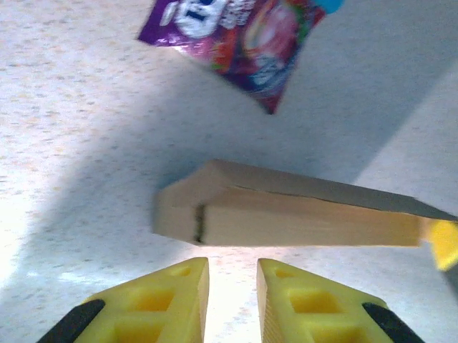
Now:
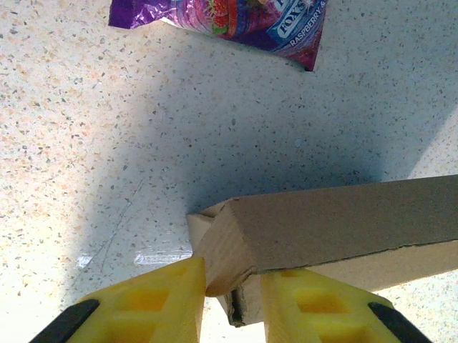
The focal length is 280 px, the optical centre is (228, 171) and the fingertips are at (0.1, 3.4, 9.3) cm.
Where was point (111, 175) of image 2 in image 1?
[101, 151]
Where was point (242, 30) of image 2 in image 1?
[232, 71]
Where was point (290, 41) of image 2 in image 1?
[262, 88]
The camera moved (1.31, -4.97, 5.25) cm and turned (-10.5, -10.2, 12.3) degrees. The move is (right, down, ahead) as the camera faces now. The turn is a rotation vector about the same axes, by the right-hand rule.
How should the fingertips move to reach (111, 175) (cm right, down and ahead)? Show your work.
Match in image 1: (101, 151)
Lens distortion: small
With the camera's turn undone = (101, 151) rotated by (10.5, 10.2, -12.3) degrees = (148, 123)
Disparity in y = 123 - 175 = -52 px
Pixels from centre = 123 - 171 = -48 px
Depth = (focal length × move down - pixels from centre × move ahead) / disparity = (280 × (-4.97) - (-48) × 5.25) / (-52) = (-1391.6 - (-252)) / (-52) = -1139.6 / (-52) = 21.9 cm
Right of the camera = (x - centre x) × depth / focal length = (111 - 228) × 21.9 / 280 = -9.2 cm
Down from the camera = (y - centre y) × depth / focal length = (175 - 171) × 21.9 / 280 = 0.3 cm
Offset = (right, down, depth) - fingertips = (-9.2, 0.3, 21.9) - (0.1, 3.4, 9.3) = (-9.3, -3.1, 12.6) cm
Would the fingertips close on that exact spot? no
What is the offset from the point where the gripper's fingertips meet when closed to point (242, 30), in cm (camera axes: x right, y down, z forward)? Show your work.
Match in image 1: (232, 71)
Lens distortion: small
With the camera's turn undone = (232, 71) rotated by (10.5, 10.2, -12.3) degrees = (255, 3)
Disparity in y = 3 - 30 = -27 px
Pixels from centre = 3 - 171 = -168 px
Depth = (focal length × move down - pixels from centre × move ahead) / disparity = (280 × (-4.97) - (-168) × 5.25) / (-27) = (-1391.6 - (-882)) / (-27) = -509.6 / (-27) = 18.9 cm
Right of the camera = (x - centre x) × depth / focal length = (242 - 228) × 18.9 / 280 = 0.9 cm
Down from the camera = (y - centre y) × depth / focal length = (30 - 171) × 18.9 / 280 = -9.5 cm
Offset = (right, down, depth) - fingertips = (0.9, -9.5, 18.9) - (0.1, 3.4, 9.3) = (0.8, -12.9, 9.6) cm
Would the fingertips close on that exact spot? no
